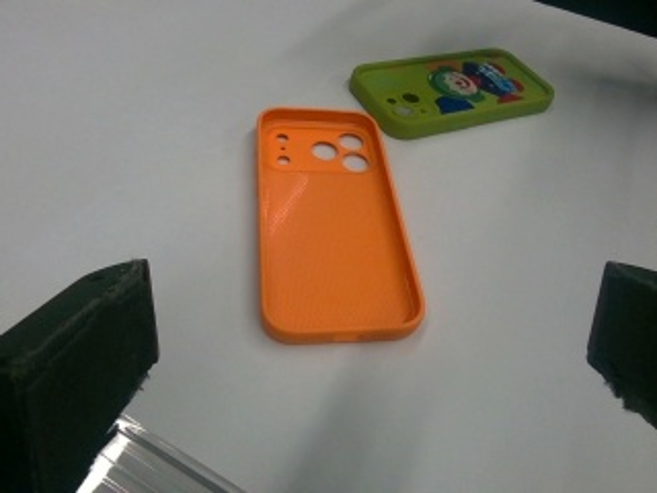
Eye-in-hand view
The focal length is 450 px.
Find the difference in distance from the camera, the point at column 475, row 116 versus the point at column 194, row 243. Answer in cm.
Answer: 9.0 cm
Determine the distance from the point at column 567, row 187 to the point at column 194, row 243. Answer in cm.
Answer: 23.7 cm
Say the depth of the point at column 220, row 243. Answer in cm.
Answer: 22.5 cm
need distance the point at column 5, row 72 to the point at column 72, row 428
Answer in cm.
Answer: 31.6 cm
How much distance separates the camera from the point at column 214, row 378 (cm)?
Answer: 18.2 cm
